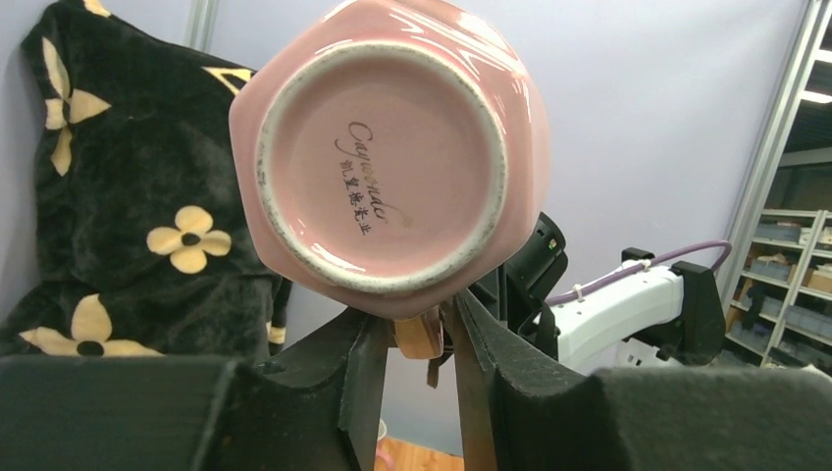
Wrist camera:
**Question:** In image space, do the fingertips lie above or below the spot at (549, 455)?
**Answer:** above

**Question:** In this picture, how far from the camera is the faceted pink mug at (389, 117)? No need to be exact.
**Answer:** around 0.09 m

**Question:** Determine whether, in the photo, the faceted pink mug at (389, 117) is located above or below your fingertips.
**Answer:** above

